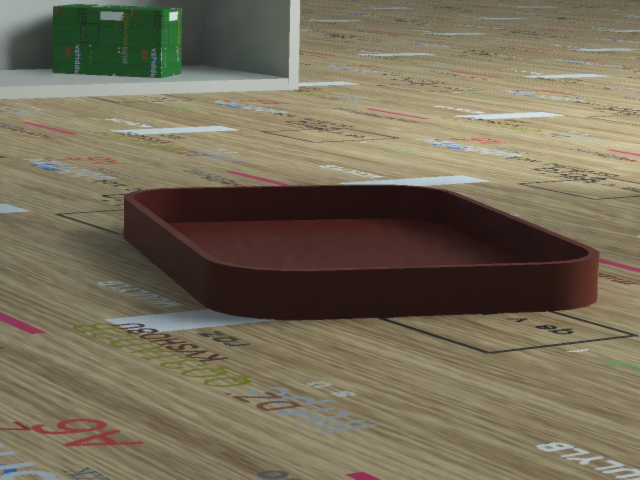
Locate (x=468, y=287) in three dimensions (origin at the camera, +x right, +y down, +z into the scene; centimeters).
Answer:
(7.4, 2.4, 101.9)

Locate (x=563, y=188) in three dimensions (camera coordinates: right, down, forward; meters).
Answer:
(0.179, -0.038, 1.499)

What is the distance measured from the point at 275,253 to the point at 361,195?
0.150 meters

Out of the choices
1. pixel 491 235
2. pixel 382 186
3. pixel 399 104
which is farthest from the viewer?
pixel 399 104

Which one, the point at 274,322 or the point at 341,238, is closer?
the point at 274,322

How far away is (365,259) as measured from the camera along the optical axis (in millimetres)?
1158

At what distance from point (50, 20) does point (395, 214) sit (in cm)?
108.0

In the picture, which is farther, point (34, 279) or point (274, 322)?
point (34, 279)

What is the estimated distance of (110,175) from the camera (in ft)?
4.969

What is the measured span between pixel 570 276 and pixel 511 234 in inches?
5.78

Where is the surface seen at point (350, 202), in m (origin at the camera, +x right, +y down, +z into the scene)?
(0.020, -0.024, 1.306)

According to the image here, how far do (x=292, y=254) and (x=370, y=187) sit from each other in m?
0.153

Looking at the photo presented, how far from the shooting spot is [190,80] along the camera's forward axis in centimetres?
220.3

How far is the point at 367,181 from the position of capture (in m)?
1.513

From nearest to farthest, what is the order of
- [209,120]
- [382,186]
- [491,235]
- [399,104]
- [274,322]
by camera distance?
[274,322] → [491,235] → [382,186] → [209,120] → [399,104]

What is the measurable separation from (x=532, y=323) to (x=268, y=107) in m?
1.079

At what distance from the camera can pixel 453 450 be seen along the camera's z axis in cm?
76.3

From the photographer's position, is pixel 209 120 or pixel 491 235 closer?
pixel 491 235

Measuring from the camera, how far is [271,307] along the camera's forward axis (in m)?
0.997

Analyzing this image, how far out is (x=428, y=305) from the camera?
1015 millimetres

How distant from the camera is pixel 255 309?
99.9cm

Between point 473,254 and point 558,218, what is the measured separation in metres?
0.183

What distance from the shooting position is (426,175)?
1.555 meters
